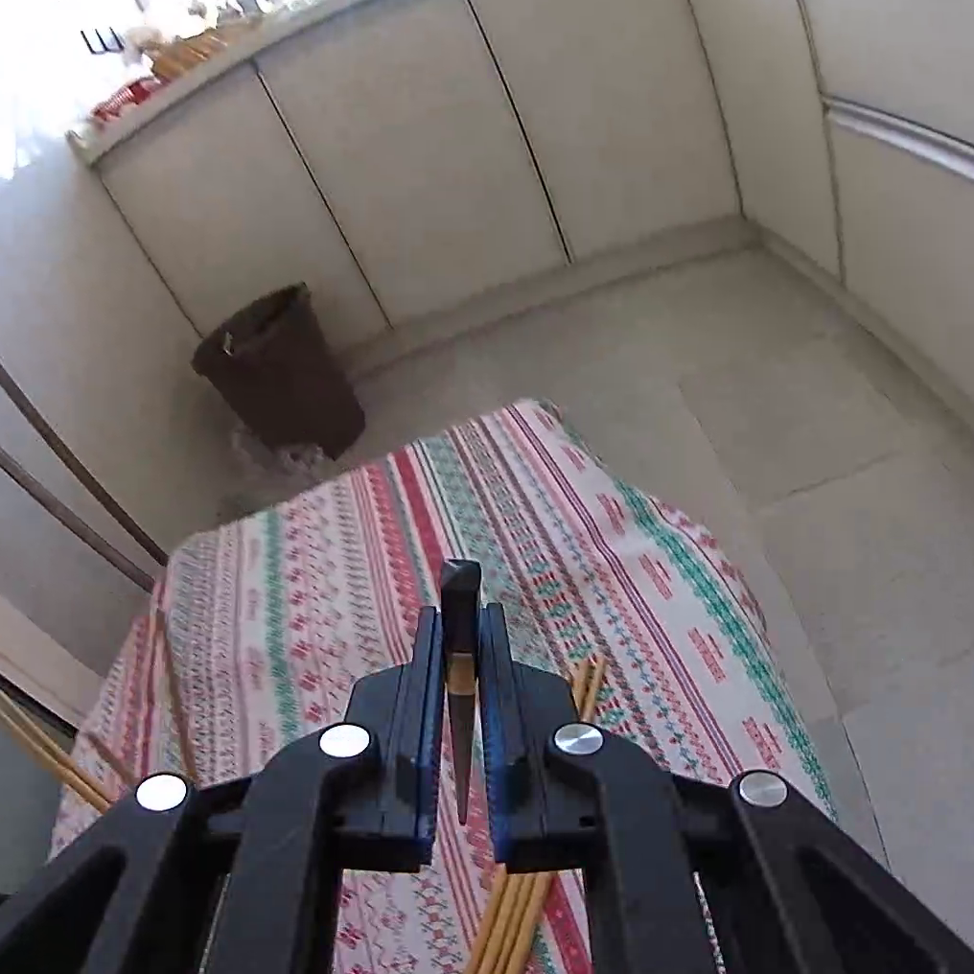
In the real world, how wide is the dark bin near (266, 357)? 0.21 metres
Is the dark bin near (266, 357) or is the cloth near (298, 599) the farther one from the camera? the dark bin
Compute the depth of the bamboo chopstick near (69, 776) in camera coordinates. 0.25 metres
